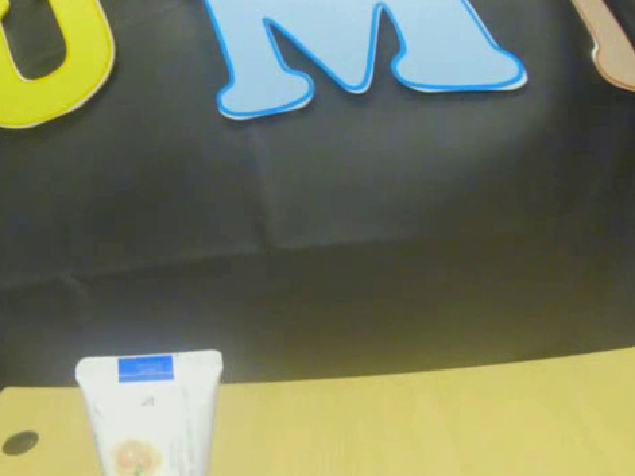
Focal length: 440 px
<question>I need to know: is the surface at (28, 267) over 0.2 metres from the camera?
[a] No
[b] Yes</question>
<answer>b</answer>
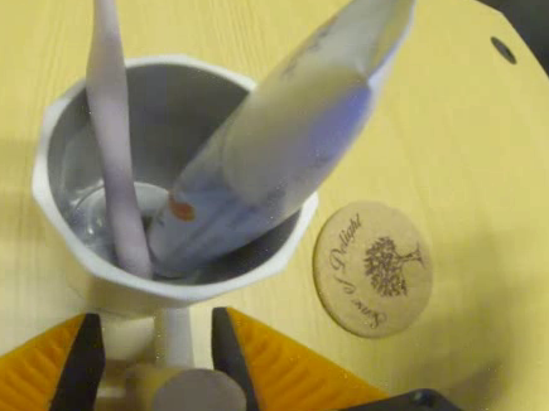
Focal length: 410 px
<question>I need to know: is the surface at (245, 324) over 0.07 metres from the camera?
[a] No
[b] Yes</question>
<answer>b</answer>
